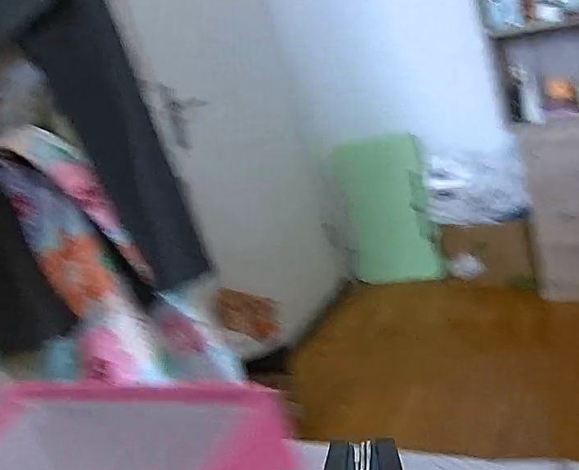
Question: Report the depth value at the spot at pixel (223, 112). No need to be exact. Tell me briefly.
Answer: Close to 2.0 m.

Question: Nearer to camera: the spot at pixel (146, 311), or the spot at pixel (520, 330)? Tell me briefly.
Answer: The spot at pixel (146, 311) sits closer.

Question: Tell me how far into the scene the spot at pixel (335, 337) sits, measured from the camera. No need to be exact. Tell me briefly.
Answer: Approximately 2.2 m.

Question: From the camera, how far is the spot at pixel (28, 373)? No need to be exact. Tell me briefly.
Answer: Approximately 1.0 m.

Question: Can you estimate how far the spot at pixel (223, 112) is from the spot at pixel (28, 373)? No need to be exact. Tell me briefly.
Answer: Looks like 1.3 m.

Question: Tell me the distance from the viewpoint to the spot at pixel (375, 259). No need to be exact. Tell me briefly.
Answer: Approximately 2.6 m.

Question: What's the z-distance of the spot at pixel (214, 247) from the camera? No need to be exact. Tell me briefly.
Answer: The depth is 1.9 m.

